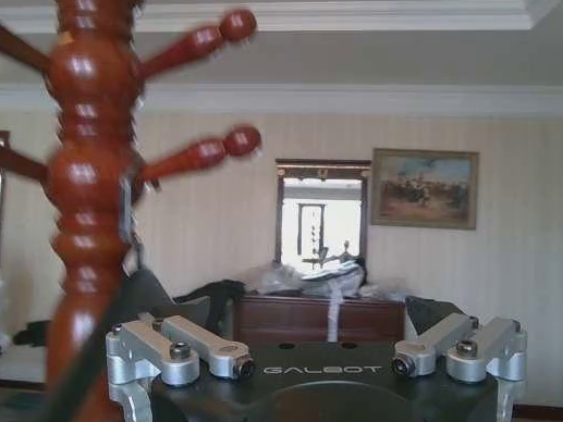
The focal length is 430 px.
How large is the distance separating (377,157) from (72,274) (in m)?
3.218

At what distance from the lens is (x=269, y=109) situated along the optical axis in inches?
139.14

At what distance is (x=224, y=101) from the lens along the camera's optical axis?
140.70 inches

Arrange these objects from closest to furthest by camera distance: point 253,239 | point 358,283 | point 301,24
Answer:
point 301,24
point 358,283
point 253,239

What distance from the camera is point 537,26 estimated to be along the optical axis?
7.776 ft

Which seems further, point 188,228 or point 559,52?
point 188,228

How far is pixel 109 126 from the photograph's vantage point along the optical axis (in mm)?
369

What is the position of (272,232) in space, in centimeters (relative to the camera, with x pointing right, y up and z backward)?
(-7.0, -17.1, -346.4)

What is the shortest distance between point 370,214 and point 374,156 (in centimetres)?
47.2

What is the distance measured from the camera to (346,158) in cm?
344.7

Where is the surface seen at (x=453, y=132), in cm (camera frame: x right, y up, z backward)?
(136.5, 62.7, -337.3)

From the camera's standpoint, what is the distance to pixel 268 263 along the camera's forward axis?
11.253 feet

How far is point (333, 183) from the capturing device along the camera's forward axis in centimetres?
339.8

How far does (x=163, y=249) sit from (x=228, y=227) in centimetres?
56.7

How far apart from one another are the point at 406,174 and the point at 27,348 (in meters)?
3.100

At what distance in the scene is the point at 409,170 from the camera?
337.7 cm

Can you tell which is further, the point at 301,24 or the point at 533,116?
the point at 533,116

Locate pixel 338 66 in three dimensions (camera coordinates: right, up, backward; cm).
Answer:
(40.9, 104.4, -308.4)

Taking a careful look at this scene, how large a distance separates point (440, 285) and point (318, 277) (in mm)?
1030

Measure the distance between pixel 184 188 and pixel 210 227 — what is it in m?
0.396

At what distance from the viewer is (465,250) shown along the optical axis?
3312mm

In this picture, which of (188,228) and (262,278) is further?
(188,228)

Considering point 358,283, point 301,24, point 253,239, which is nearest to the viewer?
point 301,24
